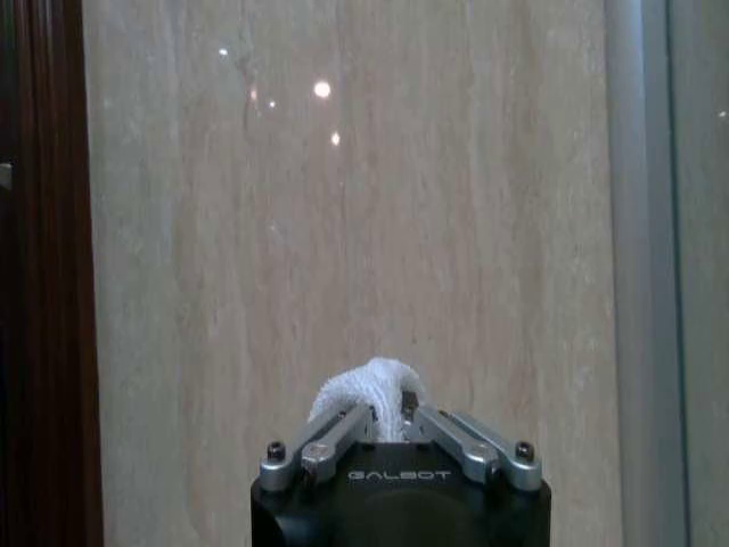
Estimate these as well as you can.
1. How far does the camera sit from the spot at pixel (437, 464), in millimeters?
139
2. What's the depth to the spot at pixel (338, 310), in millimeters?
349
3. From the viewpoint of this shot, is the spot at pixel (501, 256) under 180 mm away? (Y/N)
N
